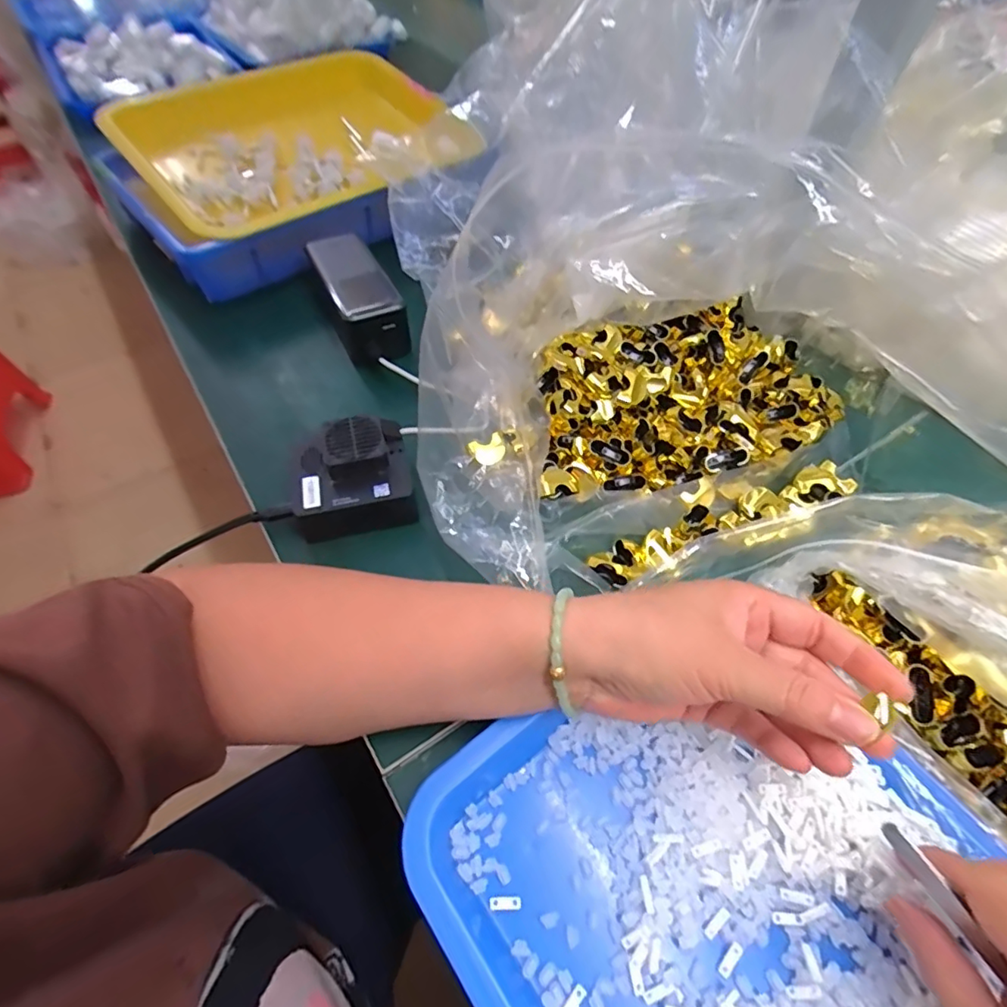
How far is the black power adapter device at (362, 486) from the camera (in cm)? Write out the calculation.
Endpoints: (291, 505), (413, 481)
Real span ≈ 8.5 cm
Apparent span = √((413 − 291)² + (505 − 481)²) = 124 px
Focal length ≈ 550 px
Depth = focal length × real span ÷ apparent span = 550 × 8.5 ÷ 124 = 37.7 cm
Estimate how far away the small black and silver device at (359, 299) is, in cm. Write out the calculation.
Endpoints: (341, 234), (389, 360)
Real span ≈ 12.0 cm
Apparent span = √((389 − 341)² + (360 − 234)²) = 135 px
Depth = focal length × real span ÷ apparent span = 550 × 12.0 ÷ 135 = 48.9 cm
